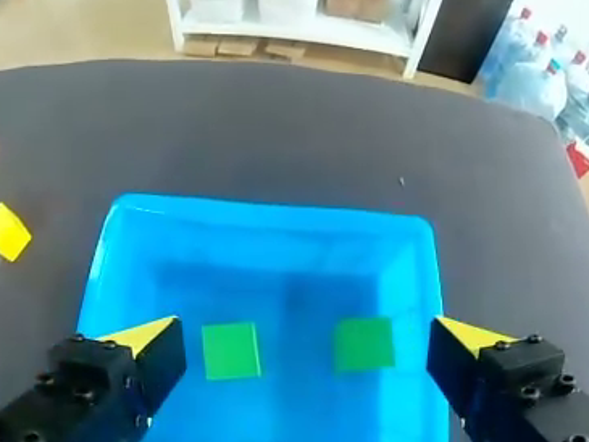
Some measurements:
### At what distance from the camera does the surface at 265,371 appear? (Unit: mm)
193 millimeters.

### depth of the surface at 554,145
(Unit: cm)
30.1 centimeters.

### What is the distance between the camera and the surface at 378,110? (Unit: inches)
11.9 inches.

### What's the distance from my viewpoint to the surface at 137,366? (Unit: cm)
8.3 centimeters.

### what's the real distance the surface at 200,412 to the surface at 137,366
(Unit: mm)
122 millimeters.

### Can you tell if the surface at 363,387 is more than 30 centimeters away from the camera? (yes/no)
No.

